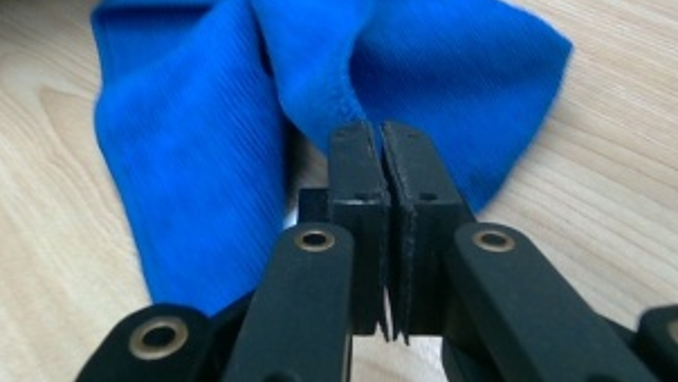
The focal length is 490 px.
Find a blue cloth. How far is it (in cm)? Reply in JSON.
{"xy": [436, 41], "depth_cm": 18.2}
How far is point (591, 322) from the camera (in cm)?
5.2
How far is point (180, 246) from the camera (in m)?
0.16
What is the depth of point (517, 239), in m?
0.07
